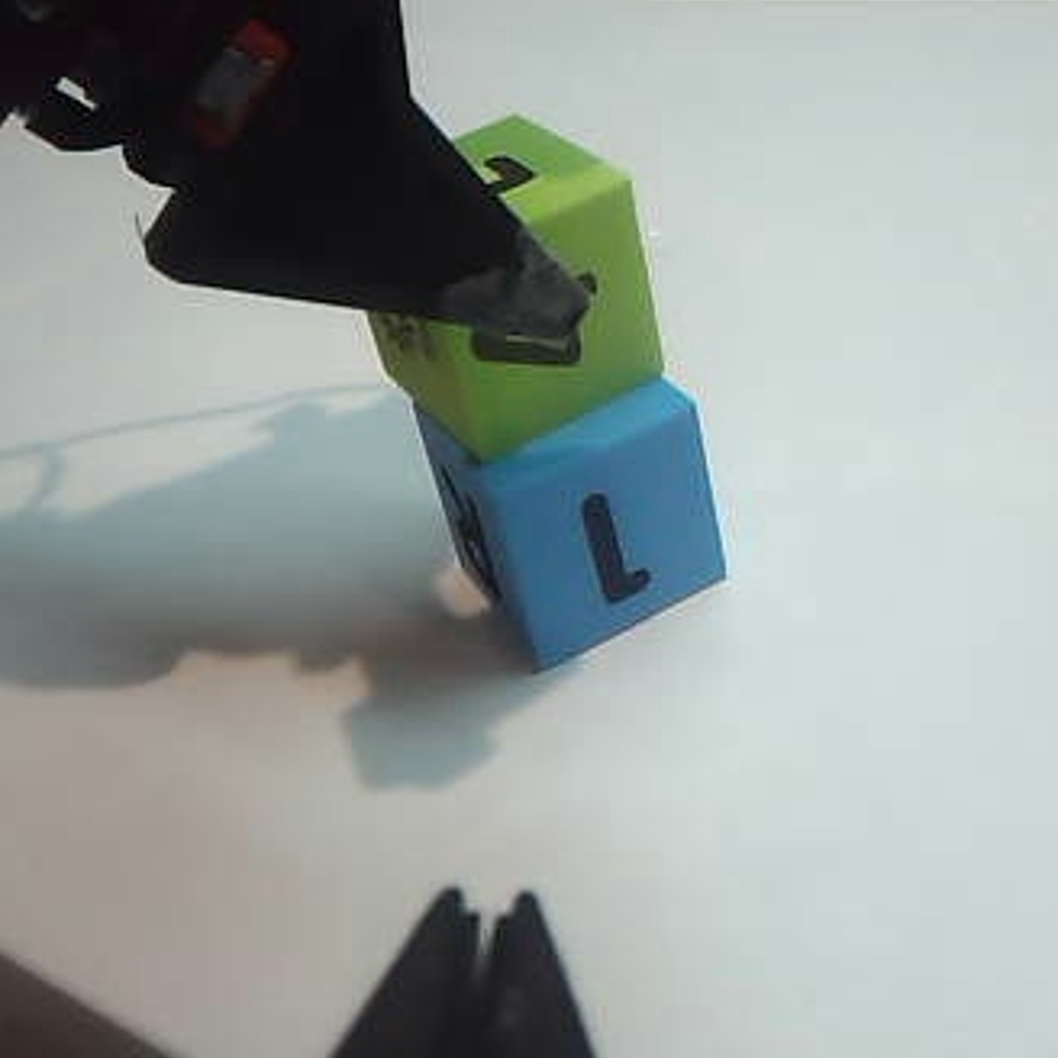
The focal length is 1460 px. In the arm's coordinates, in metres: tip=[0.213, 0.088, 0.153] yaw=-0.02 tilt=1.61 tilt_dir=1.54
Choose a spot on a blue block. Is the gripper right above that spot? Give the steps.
Blue block: at (585, 530)
Spot straight below the gripper: below the picture
Offset right in the picture: about -0.021 m
Offset up in the picture: about 0.196 m
Picture right, in the arm's axes = (cos(yaw), sin(yaw)) = (cos(-0.02), sin(-0.02)) = (1.000, -0.020)
Picture up, in the arm's axes = (-sin(yaw), cos(yaw)) = (0.020, 1.000)
Move = offset right * picture right + offset up * picture up = -0.021 * (1.000, -0.020) + 0.196 * (0.020, 1.000) = (-0.017, 0.196) m
New position = tip + move = (0.213, 0.088) + (-0.017, 0.196) = (0.196, 0.284) m
Distance to move = sqrt((-0.017)^2 + 0.196^2) = 0.197 m
Lined up (within 0.02 m)? 0.197 >= 0.02, so no
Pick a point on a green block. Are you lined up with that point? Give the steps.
Green block: at (498, 388)
Spot straight below the gripper: below the picture
Offset right in the picture: about -0.033 m
Offset up in the picture: about 0.194 m
Picture right, in the arm's axes = (cos(yaw), sin(yaw)) = (cos(-0.02), sin(-0.02)) = (1.000, -0.020)
Picture up, in the arm's axes = (-sin(yaw), cos(yaw)) = (0.020, 1.000)
Move = offset right * picture right + offset up * picture up = -0.033 * (1.000, -0.020) + 0.194 * (0.020, 1.000) = (-0.029, 0.195) m
New position = tip + move = (0.213, 0.088) + (-0.029, 0.195) = (0.184, 0.283) m
Distance to move = sqrt((-0.029)^2 + 0.195^2) = 0.197 m
Lined up (within 0.02 m)? 0.197 >= 0.02, so no
